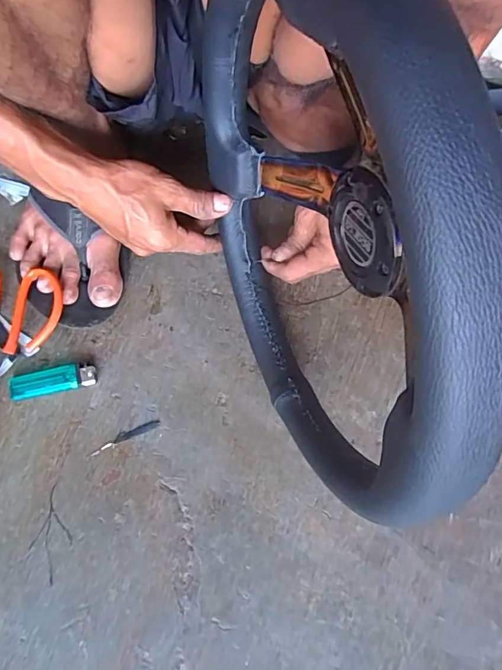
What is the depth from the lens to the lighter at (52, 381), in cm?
45.0
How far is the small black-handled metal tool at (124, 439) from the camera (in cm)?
43.8
